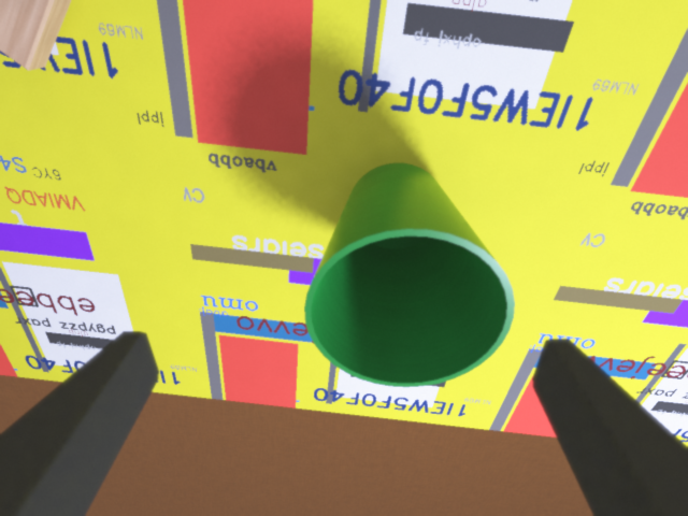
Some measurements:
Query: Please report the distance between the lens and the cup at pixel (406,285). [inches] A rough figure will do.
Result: That's 10 in.
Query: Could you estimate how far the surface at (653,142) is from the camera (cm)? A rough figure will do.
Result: The depth is 23 cm.
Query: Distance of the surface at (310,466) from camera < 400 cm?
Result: Yes
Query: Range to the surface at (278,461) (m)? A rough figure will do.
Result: It's about 1.60 m away.
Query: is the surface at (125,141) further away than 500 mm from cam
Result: No
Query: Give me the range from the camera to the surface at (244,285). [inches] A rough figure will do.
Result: 12 in, roughly.
